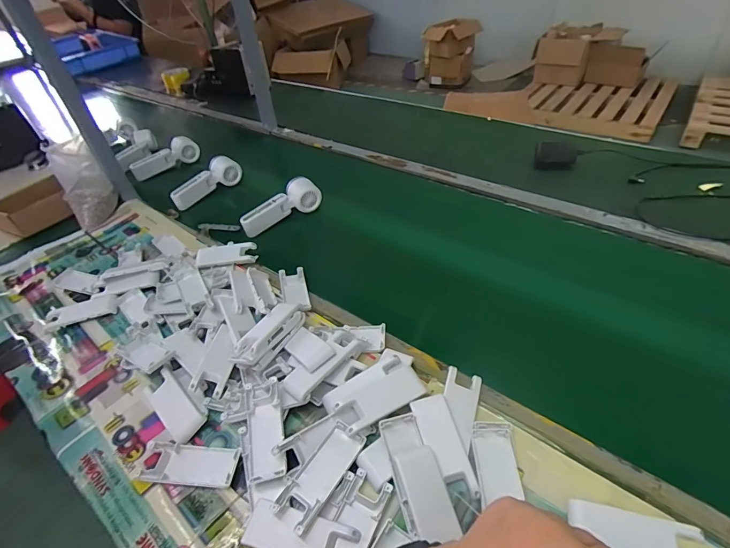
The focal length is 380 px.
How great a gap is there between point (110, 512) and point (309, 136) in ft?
3.002

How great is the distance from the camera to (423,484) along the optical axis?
0.365 metres

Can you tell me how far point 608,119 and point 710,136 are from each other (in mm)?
504

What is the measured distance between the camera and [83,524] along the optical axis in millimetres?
1212

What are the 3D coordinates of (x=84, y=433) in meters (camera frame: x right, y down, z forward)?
(-0.331, 0.189, 0.454)

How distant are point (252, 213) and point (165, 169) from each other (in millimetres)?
428

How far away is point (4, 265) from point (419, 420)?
2.692 ft

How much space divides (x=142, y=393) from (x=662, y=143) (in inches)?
113.29

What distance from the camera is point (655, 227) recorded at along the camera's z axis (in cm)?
65.2

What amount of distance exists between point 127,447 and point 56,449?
0.287 ft

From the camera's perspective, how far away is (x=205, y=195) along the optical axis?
0.874 m

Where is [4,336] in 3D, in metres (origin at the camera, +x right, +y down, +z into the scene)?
(-0.535, 0.093, 0.569)

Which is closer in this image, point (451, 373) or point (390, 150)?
point (451, 373)

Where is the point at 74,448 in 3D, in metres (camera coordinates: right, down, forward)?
(-0.332, 0.200, 0.439)

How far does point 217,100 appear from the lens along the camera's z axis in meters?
1.335

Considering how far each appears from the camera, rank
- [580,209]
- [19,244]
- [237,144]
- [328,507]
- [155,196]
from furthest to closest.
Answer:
[237,144] > [155,196] > [19,244] > [580,209] > [328,507]

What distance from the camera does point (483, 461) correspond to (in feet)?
1.251

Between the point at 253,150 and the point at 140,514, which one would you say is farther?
the point at 253,150

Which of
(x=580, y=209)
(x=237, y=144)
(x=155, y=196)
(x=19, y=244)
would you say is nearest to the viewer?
(x=580, y=209)

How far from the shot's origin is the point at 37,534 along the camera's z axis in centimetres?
115.9

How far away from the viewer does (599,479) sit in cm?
36.8

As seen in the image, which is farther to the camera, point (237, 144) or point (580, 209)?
point (237, 144)

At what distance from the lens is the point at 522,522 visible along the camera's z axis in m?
0.247
